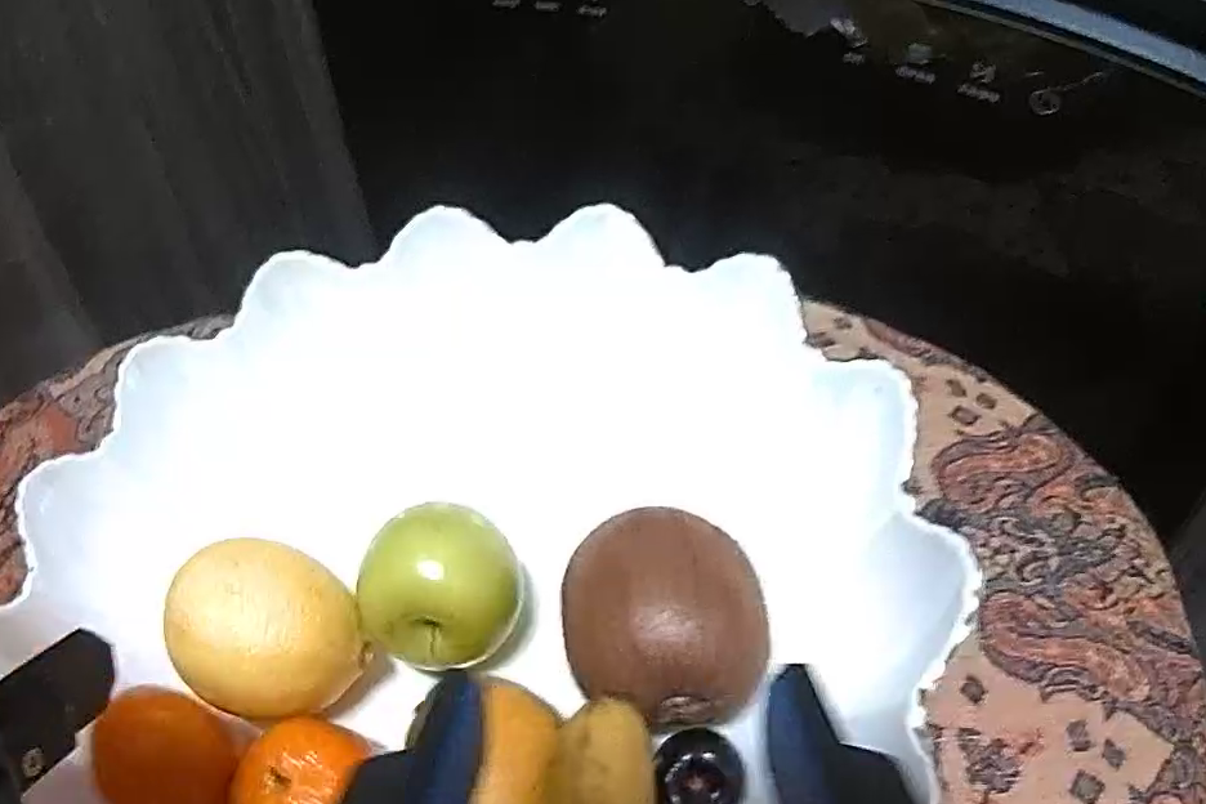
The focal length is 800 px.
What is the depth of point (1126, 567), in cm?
24.6
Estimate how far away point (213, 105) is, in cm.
45.3
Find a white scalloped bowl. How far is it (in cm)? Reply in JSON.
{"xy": [870, 414], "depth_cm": 21.8}
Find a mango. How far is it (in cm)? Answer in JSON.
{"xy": [512, 790], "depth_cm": 17.8}
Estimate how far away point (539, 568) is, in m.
0.26
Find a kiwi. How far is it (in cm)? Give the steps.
Pixel: (666, 616)
Opposite edges: (659, 508), (670, 728)
Size in the image = √((670 − 659)² + (728 − 508)²) = 220 px
Physical size ≈ 5.8 cm
Distance = focal length × physical size ÷ size in the image = 800 × 5.8 ÷ 220 = 21.1 cm
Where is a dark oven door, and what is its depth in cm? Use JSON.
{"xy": [870, 156], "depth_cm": 32.8}
